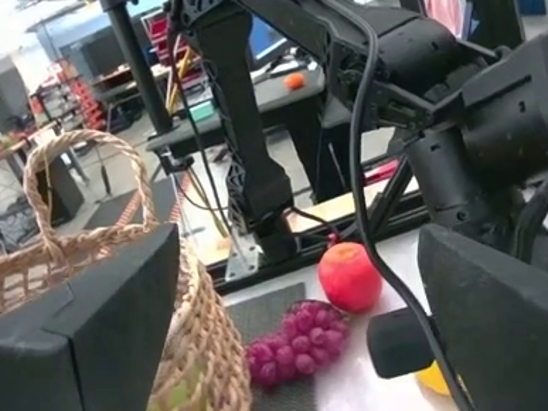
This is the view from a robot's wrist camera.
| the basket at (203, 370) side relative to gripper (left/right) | Left. |
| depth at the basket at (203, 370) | 0.31 metres. |
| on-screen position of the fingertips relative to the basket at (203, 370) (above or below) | Above. |
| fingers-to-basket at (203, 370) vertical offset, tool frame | Down by 0.19 metres. |
